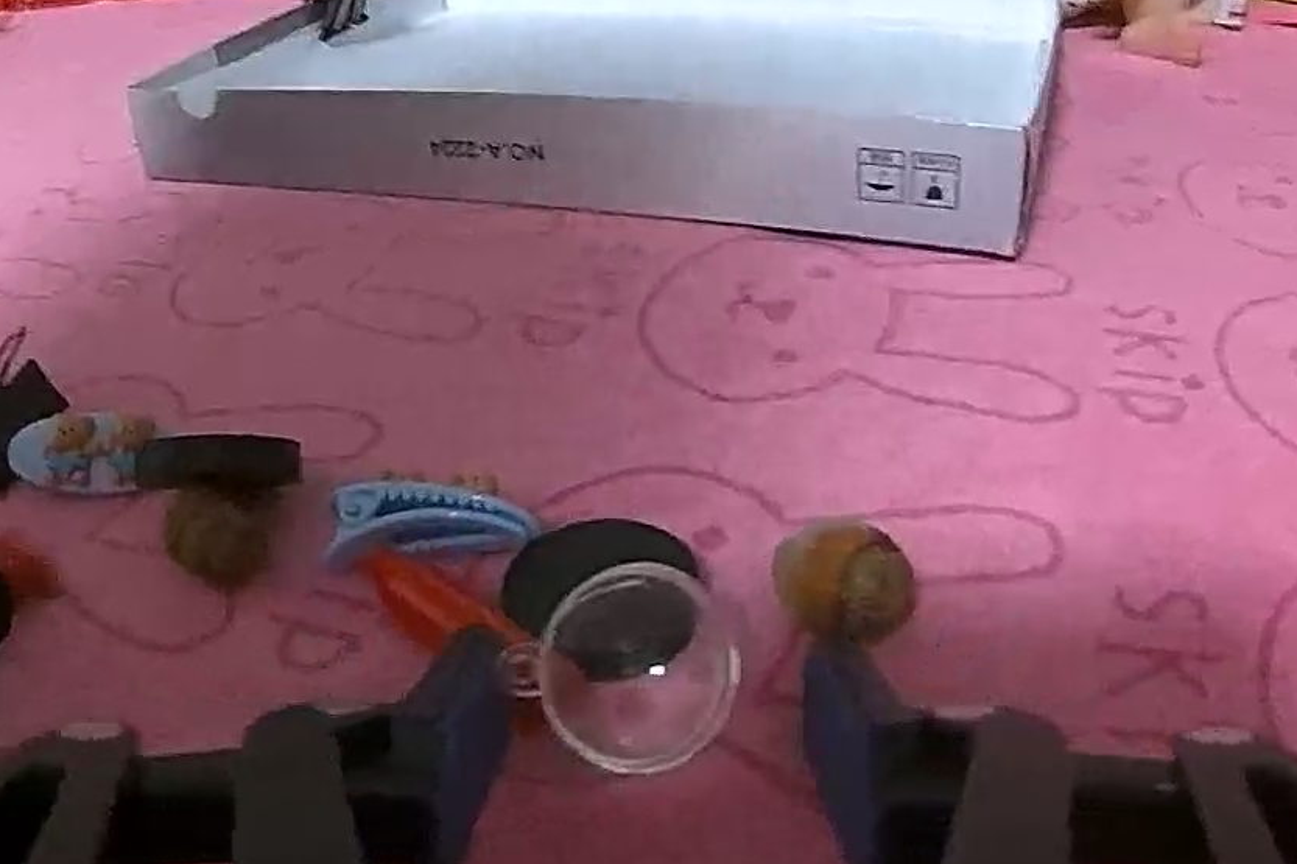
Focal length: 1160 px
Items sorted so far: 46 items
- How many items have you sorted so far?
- I have sorted 46 items so far.
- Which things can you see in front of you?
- A shallow box, hair clips, rounded brownish objects, a clear round lens-like item, pink cloth
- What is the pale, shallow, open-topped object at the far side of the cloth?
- A box or box lid
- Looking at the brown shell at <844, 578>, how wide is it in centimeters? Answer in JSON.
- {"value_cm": 2.1}
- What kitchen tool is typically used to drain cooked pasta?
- A colander
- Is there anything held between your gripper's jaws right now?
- Nothing appears to be gripped
